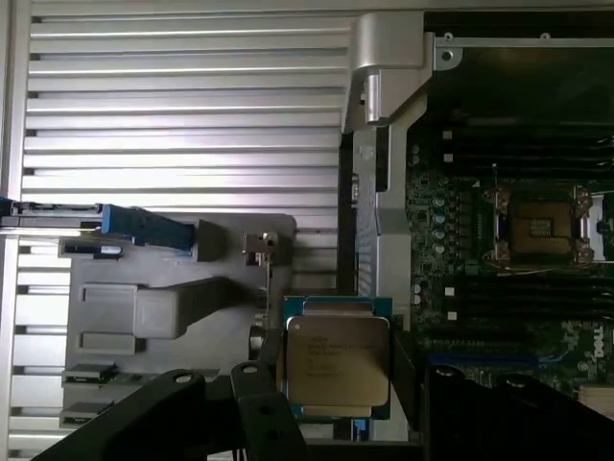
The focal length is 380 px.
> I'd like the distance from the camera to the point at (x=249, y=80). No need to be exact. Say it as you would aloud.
Three hundred seventy-five millimetres
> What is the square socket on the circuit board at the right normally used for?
Holding and connecting a processor
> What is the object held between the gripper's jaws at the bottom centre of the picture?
It is a computer processor chip with a metal lid.
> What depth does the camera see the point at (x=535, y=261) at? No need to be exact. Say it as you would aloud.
Three hundred thirty-five millimetres
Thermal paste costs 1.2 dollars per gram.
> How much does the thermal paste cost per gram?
1.2 dollars
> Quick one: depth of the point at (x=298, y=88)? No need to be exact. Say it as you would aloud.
Three hundred seventy-one millimetres
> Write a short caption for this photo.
Robot gripper working over an open computer
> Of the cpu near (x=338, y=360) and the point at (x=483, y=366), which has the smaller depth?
The cpu near (x=338, y=360)
